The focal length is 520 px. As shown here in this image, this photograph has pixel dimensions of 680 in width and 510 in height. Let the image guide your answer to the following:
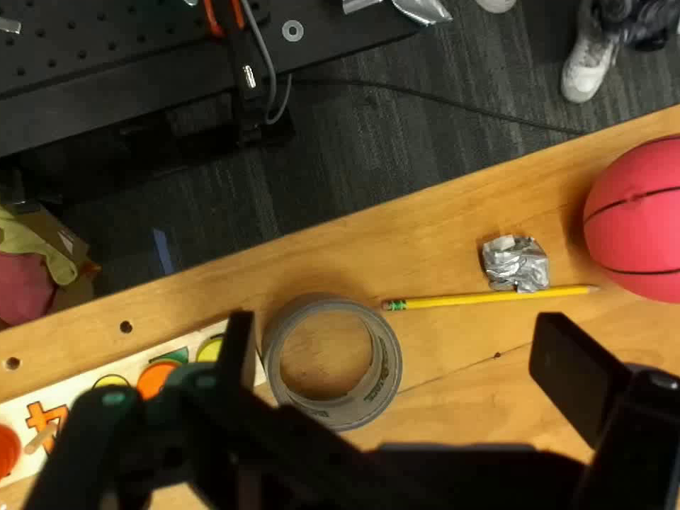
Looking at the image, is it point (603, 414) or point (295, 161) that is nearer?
point (603, 414)

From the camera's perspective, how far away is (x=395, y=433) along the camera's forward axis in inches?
16.09

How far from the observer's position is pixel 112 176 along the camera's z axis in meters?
1.167

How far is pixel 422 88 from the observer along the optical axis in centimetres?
135.8

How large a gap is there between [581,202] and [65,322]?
16.06 inches

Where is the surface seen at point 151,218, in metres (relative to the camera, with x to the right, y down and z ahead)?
(-0.449, -0.087, 1.208)

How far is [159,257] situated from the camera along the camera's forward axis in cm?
121.5

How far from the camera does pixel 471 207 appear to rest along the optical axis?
0.417 meters

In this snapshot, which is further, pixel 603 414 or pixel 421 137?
pixel 421 137

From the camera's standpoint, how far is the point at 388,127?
1338mm

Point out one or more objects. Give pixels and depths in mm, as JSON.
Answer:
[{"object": "grey tape roll", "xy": [370, 397], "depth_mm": 373}, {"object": "red ball", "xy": [674, 219], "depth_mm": 355}]

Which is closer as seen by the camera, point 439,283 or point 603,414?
point 603,414

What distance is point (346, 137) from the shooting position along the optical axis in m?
1.312

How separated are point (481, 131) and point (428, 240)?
42.72 inches

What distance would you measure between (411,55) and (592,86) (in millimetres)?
487

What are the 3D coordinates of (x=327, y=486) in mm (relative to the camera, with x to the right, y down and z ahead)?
(-2, 35, 79)

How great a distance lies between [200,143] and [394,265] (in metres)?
0.918

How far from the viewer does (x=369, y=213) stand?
1.312 feet
